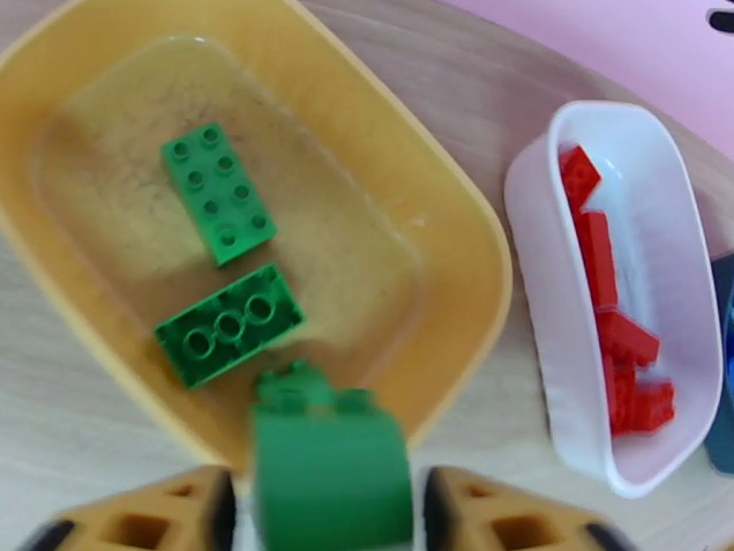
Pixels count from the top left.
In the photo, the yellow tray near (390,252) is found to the right of the gripper.
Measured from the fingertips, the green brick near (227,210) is 15.5 centimetres away.
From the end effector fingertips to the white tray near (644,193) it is 34.9 centimetres.
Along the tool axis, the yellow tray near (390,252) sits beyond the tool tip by 17.4 centimetres.
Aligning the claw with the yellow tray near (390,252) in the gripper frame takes 3.4 centimetres to the right and 3.8 centimetres down.
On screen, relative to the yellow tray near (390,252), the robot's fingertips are lower.
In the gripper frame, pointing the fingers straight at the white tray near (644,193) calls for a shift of 25.0 centimetres to the right and 2.2 centimetres down.
